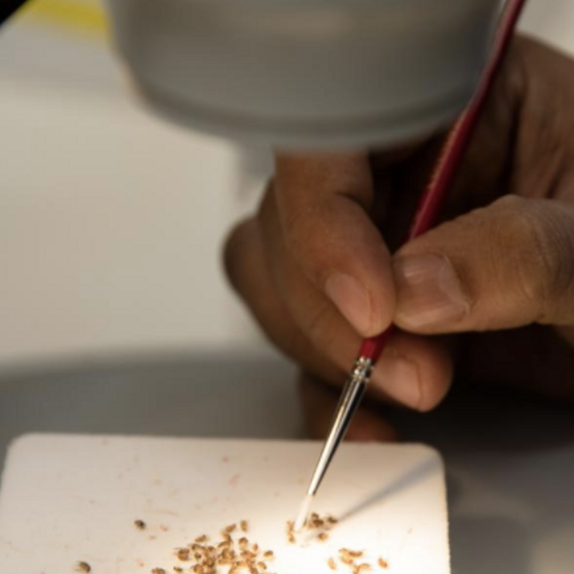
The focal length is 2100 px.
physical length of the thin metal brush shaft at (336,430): 0.039 m
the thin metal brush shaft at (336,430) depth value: 0.428 m
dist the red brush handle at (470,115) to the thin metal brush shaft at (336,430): 0.076 m
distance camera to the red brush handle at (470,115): 0.451 m
